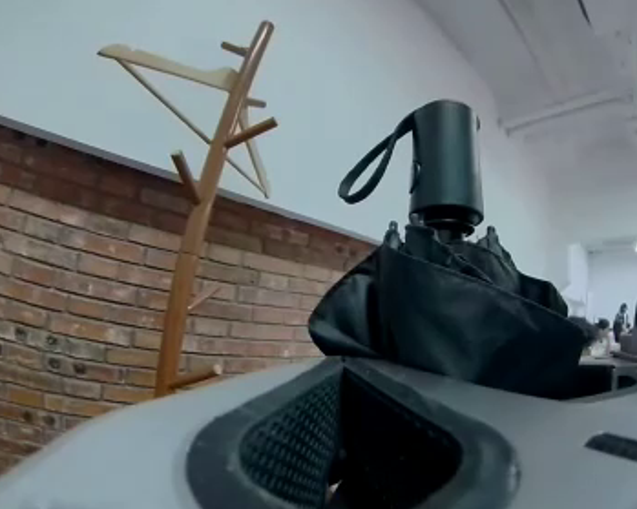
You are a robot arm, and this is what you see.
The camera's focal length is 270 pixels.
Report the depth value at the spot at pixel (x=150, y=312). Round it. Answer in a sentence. The camera sees the spot at pixel (x=150, y=312) at a depth of 75 cm.
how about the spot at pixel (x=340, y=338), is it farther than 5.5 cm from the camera Yes
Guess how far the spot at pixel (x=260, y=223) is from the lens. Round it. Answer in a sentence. From the viewpoint of this photo, the spot at pixel (x=260, y=223) is 94 cm away.
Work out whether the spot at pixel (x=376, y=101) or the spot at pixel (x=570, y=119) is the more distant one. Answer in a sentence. Between the spot at pixel (x=376, y=101) and the spot at pixel (x=570, y=119), the more distant from the lens is the spot at pixel (x=570, y=119).
